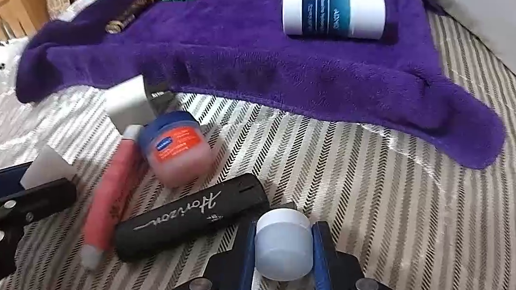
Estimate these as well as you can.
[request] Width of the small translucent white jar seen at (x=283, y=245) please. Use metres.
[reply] About 0.021 metres
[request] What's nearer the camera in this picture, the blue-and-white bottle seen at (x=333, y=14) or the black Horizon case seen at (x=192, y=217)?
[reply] The black Horizon case
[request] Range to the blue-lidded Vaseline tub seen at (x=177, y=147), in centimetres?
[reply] About 14.0 centimetres
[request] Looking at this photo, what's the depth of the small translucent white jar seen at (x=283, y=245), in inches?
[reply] About 3.9 inches
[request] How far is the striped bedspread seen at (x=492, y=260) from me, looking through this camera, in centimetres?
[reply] About 11.2 centimetres
